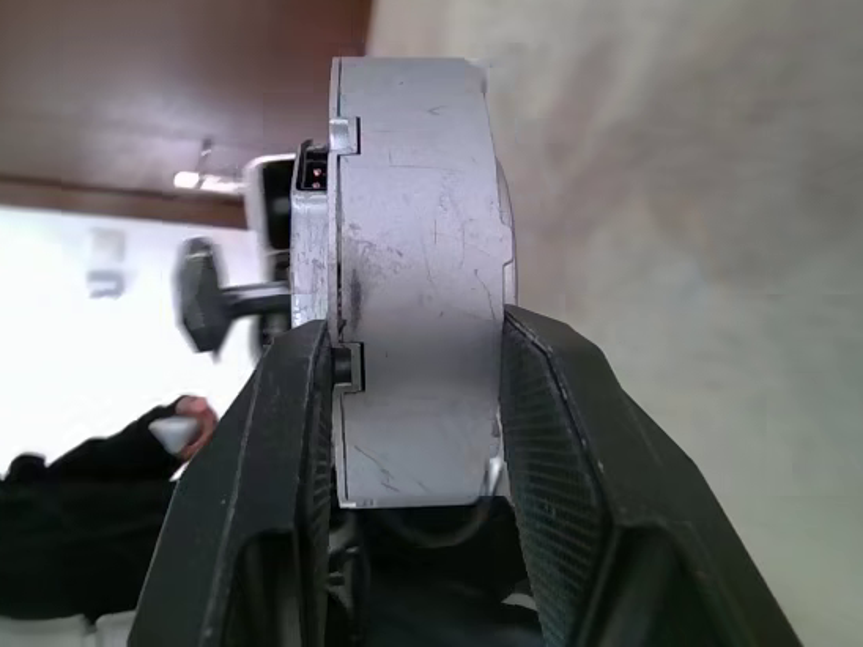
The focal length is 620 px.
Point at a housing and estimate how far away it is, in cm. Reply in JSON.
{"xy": [419, 254], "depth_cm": 9.9}
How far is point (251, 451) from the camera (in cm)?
6.8
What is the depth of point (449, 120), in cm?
11.5
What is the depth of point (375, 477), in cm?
10.7
